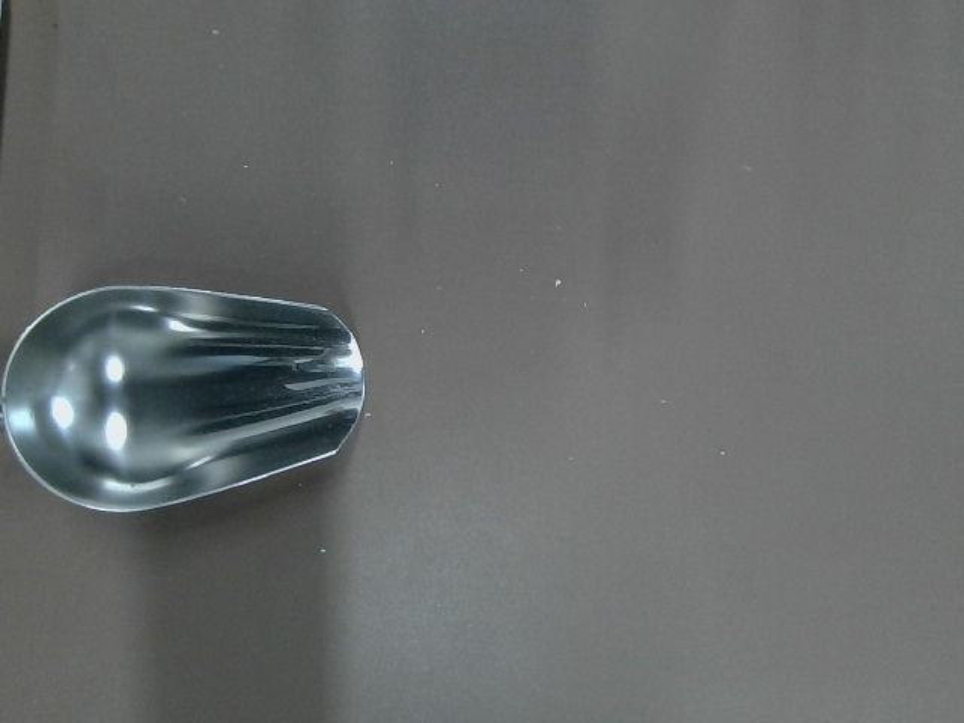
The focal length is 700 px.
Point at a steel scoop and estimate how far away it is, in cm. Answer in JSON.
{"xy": [152, 395], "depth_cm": 31.4}
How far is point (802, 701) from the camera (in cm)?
36.4
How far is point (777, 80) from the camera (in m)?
0.345
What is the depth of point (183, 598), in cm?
34.4
